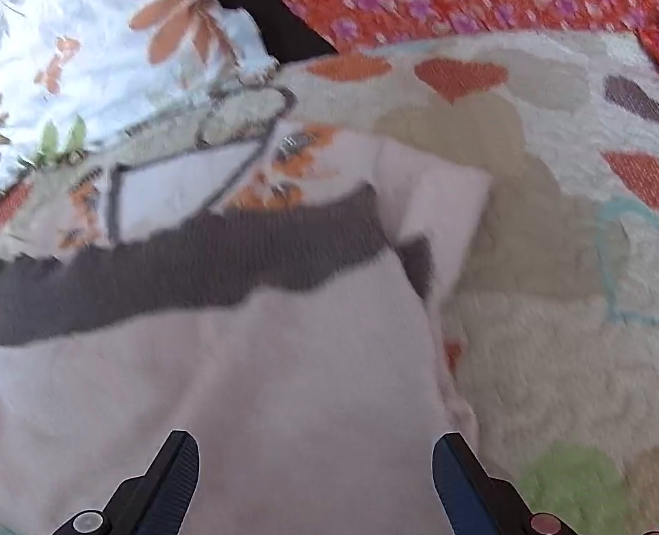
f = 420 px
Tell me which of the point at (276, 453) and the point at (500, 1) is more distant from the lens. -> The point at (500, 1).
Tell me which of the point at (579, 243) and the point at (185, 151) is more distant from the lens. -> The point at (185, 151).
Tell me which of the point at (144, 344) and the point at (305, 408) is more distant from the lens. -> The point at (144, 344).
